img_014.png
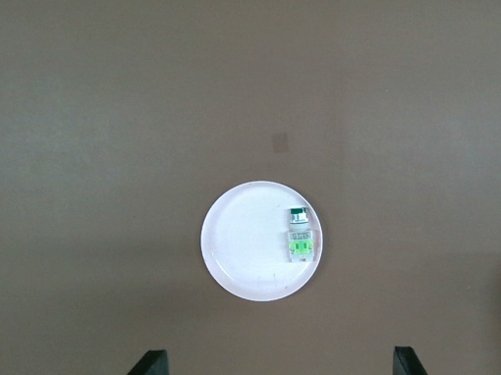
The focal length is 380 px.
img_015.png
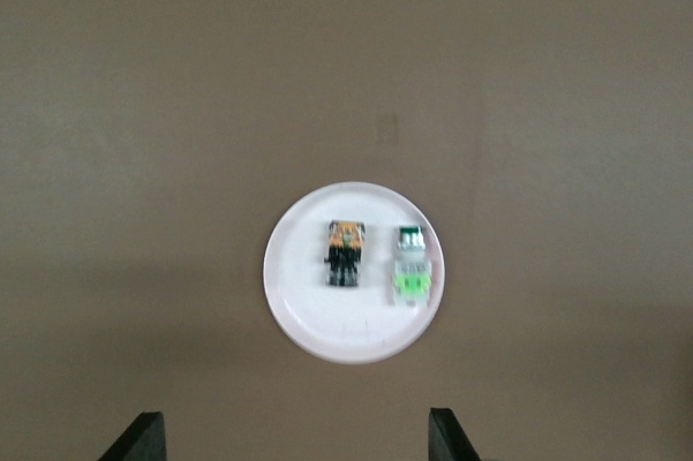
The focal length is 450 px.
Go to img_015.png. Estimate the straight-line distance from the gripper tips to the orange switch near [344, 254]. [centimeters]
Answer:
It's 29.1 cm.
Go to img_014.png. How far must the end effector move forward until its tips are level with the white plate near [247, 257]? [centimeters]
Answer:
It's 42.7 cm.
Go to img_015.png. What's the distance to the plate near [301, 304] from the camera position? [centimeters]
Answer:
It's roughly 47.2 cm from the lens.
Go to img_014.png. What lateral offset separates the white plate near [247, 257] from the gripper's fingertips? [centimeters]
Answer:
For the white plate near [247, 257]: 8.5 cm to the left.
